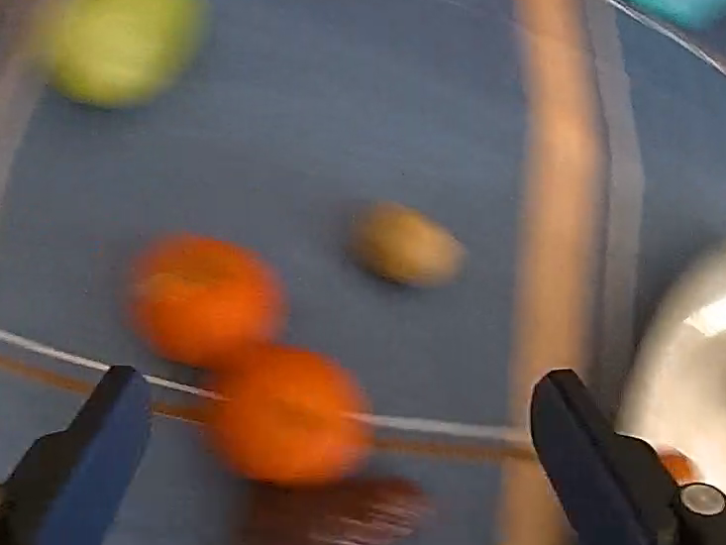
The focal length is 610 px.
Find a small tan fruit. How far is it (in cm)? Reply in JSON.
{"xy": [404, 247], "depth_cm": 18.9}
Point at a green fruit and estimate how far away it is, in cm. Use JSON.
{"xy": [129, 32], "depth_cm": 17.3}
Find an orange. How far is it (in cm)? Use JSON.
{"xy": [288, 412], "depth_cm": 15.0}
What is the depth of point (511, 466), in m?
0.192
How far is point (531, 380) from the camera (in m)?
0.205
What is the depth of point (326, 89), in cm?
21.6
